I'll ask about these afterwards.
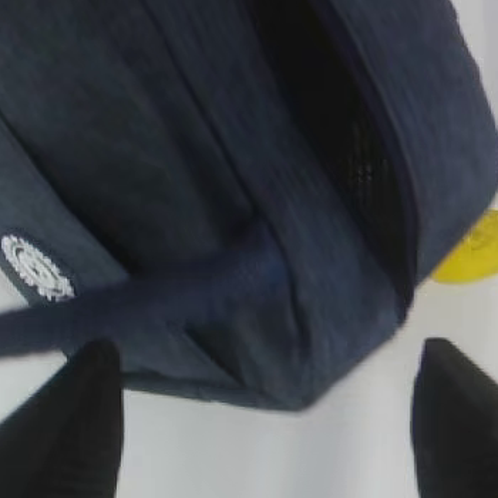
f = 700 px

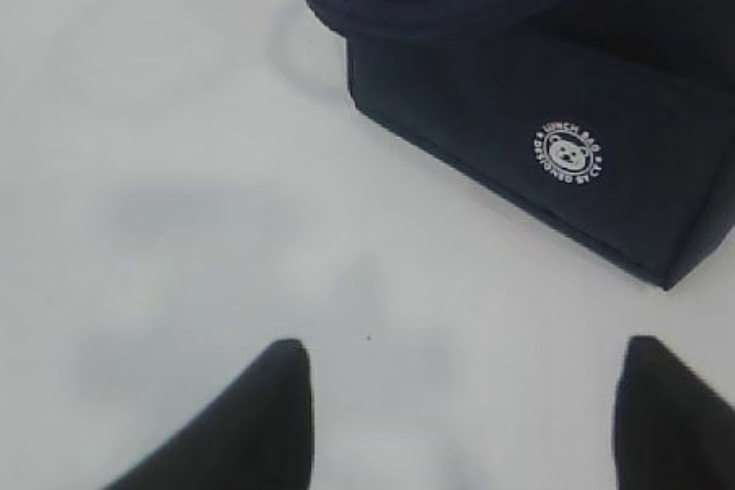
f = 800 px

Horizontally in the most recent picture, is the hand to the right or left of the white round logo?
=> left
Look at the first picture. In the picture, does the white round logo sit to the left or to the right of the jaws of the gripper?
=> left
